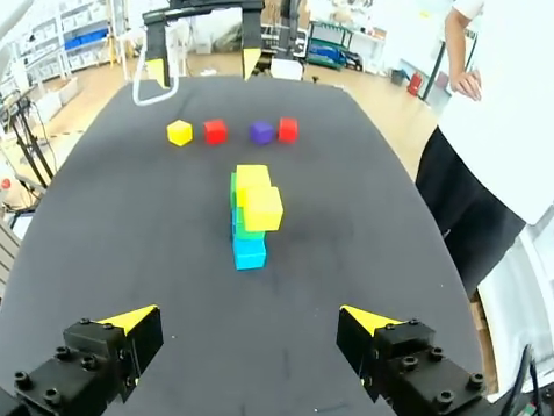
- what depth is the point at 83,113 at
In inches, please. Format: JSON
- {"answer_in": 71.5}
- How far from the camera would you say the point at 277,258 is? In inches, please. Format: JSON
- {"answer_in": 10.9}
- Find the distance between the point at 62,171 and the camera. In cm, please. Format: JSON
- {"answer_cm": 31.9}
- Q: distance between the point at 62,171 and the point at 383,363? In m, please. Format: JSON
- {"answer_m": 0.512}
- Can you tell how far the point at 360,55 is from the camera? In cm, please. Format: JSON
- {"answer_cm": 357.6}
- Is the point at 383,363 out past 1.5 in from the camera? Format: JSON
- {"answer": true}
